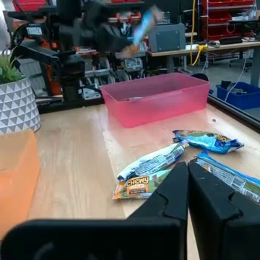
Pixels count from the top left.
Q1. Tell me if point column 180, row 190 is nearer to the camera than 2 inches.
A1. No.

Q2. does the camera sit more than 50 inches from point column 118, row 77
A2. Yes.

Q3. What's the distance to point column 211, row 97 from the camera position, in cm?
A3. 63.8 centimeters.

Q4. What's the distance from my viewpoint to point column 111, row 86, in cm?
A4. 70.0 centimeters.

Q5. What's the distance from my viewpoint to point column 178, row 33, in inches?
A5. 95.8 inches.

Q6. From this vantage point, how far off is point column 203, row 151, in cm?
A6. 41.9 centimeters.

